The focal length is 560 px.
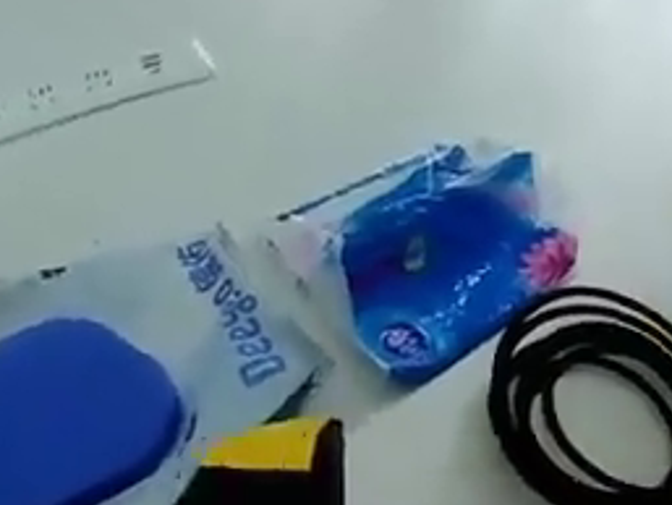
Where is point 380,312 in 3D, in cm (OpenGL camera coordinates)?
(1.8, -2.5, -23.3)

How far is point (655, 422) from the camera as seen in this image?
208mm

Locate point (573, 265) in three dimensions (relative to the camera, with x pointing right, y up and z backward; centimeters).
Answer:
(12.3, -0.8, -26.9)

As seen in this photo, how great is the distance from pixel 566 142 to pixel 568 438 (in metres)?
0.224

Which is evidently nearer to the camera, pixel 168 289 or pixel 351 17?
pixel 168 289

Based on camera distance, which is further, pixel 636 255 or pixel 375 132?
pixel 375 132

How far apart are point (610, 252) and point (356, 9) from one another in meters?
0.309

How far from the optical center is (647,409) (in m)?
0.213

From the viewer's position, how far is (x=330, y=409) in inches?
8.34

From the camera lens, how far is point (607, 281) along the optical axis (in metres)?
0.265

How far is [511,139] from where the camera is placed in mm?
345

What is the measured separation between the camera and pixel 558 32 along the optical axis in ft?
1.597

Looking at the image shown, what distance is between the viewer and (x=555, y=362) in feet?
0.733

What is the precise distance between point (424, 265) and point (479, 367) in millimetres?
52

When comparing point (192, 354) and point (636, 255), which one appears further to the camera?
point (636, 255)

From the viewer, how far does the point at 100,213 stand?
266mm

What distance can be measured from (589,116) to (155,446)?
0.370 m

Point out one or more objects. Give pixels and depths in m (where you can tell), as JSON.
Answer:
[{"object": "blue tissue pack", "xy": [440, 260], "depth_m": 0.253}, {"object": "black coiled cable", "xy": [600, 401]}, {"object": "white power strip", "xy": [27, 108]}]
